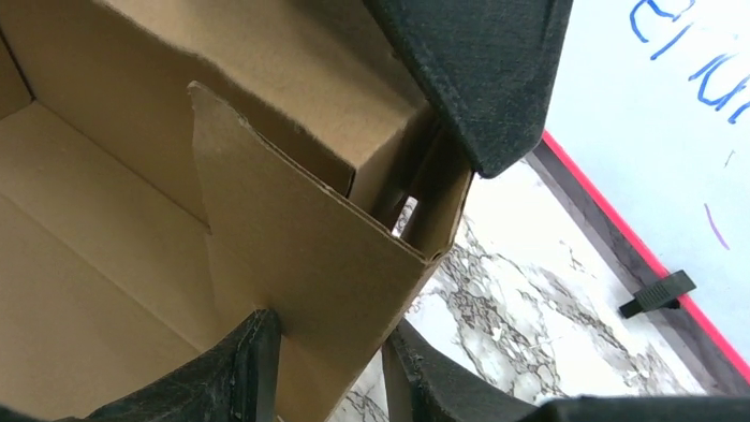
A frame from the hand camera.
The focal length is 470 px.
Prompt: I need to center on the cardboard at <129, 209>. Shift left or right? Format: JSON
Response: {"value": "left"}

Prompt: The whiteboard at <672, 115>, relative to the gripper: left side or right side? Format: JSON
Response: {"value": "right"}

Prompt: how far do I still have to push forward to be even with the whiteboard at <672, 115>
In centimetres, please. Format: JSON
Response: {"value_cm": 17.5}

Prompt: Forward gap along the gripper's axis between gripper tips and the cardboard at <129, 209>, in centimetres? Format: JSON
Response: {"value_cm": 11.7}

